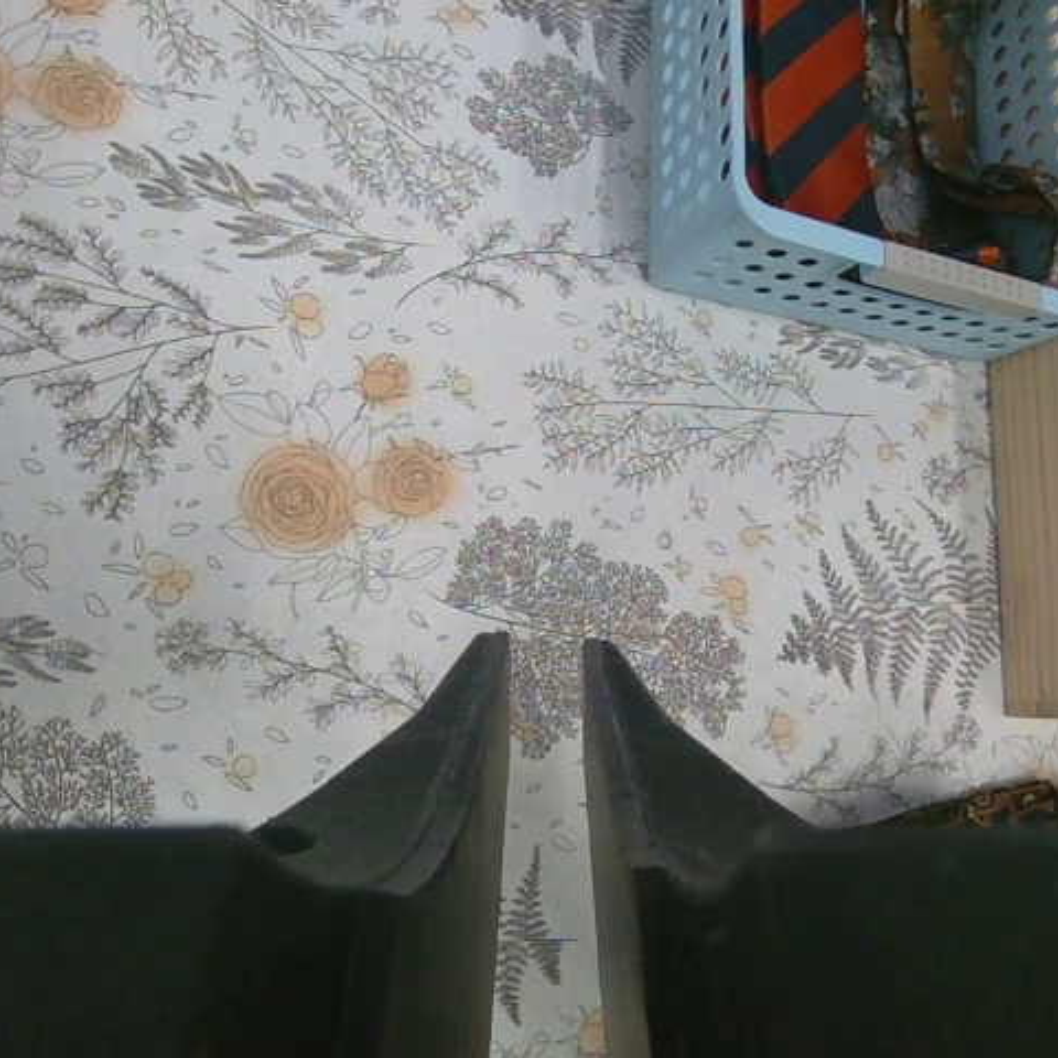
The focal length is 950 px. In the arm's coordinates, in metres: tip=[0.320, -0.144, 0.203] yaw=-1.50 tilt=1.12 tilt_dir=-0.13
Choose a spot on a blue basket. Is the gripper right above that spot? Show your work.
Blue basket: pixel (743, 254)
Spot straight below the gripper: (335, 702)
Error right in the picture ≈ 0.136 m
Error up in the picture ≈ 0.169 m
Picture right, in the arm's axes = (cos(yaw), sin(yaw)) = (cos(-1.50), sin(-1.50)) = (0.071, -0.997)
Picture up, in the arm's axes = (-sin(yaw), cos(yaw)) = (0.997, 0.071)
Move = error right × picture right + error up × picture up = 0.136 × (0.071, -0.997) + 0.169 × (0.997, 0.071) = (0.178, -0.124) m
New position = tip + move = (0.320, -0.144) + (0.178, -0.124) = (0.498, -0.268) m
Distance to move = √(0.178² + (-0.124)²) = 0.217 m
Lined up (within 0.02 m)? 0.217 ≥ 0.02, so no
